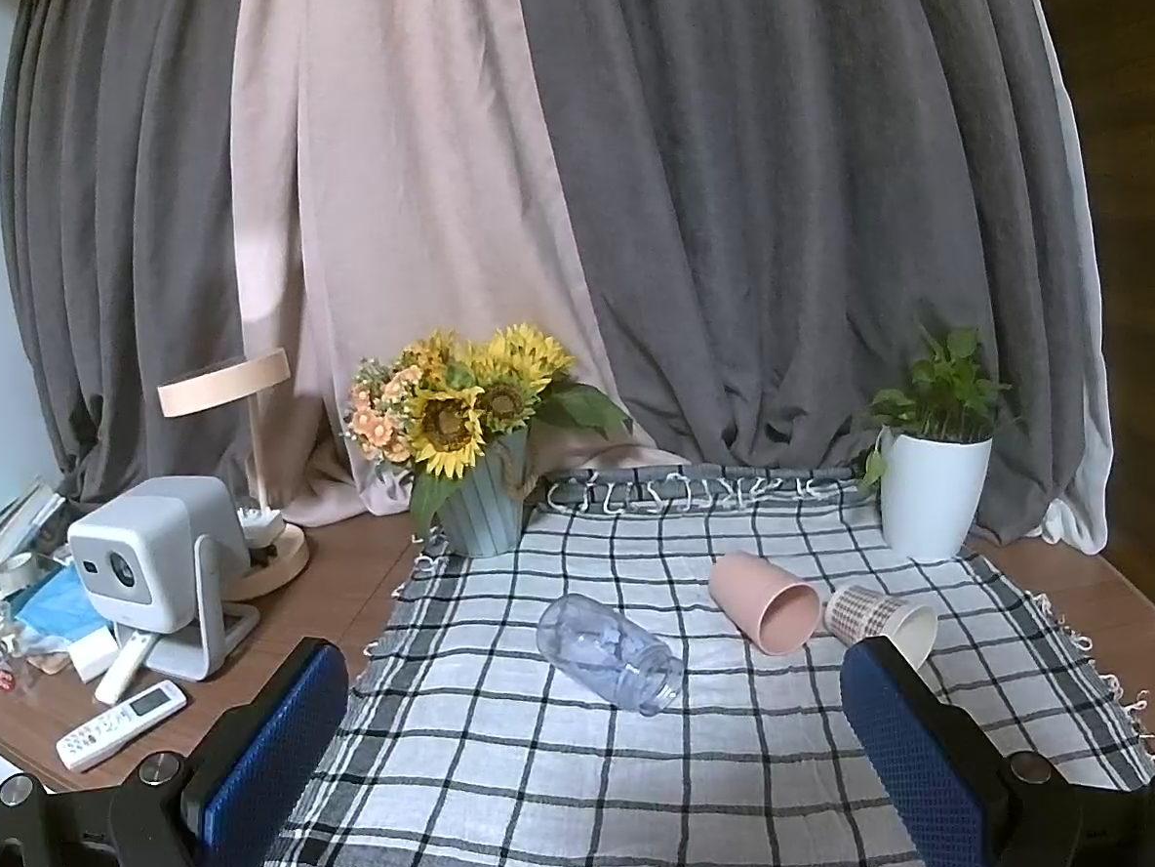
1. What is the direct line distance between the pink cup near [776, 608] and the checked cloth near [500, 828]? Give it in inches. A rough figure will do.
About 13 in apart.
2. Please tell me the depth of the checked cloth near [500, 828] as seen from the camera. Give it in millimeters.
The camera is 368 mm from the checked cloth near [500, 828].
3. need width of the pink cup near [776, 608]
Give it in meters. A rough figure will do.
Roughly 0.07 m.
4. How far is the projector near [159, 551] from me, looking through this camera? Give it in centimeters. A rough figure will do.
Roughly 46 cm.
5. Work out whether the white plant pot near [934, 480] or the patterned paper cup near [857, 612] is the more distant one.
The white plant pot, it's more distant.
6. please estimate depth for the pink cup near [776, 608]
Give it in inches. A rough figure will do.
The pink cup near [776, 608] sits about 22 in away.
